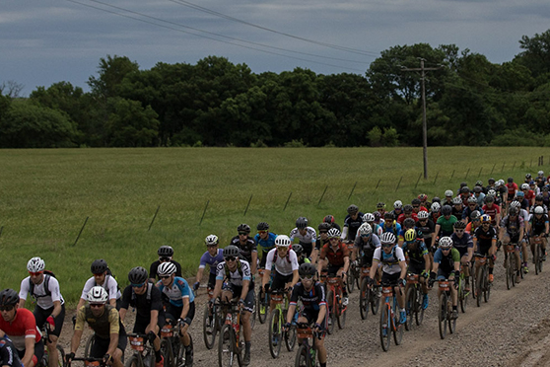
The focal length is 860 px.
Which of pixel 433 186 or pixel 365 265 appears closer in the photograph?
pixel 365 265

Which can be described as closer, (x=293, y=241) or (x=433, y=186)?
(x=293, y=241)

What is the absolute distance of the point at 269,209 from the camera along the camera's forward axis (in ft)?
122

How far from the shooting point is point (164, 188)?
55.1 m

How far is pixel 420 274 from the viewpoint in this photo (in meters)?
16.8

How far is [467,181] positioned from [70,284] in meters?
37.3

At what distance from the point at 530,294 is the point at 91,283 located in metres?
11.2

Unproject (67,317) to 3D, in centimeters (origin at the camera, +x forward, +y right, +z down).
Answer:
(1937, -455, 293)

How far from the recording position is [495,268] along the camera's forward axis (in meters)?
23.9

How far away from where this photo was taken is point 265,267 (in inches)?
579

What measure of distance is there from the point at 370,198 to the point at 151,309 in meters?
31.4

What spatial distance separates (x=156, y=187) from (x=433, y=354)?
42.9 metres

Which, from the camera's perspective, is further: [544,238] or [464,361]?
[544,238]

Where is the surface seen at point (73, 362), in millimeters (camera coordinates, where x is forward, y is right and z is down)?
(15330, -3489, 3101)

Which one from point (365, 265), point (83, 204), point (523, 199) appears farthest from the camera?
point (83, 204)

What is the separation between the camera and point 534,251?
23074 millimetres

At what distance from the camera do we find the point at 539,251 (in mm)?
23390

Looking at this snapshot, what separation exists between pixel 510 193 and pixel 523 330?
13.2 m

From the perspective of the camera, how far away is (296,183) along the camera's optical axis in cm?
5788

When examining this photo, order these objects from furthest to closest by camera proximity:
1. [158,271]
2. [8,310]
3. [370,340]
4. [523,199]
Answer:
[523,199] > [370,340] > [158,271] > [8,310]

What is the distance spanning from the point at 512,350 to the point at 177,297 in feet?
19.2

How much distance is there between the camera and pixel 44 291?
40.3ft

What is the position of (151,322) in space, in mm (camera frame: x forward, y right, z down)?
(11759, -1652, 1856)
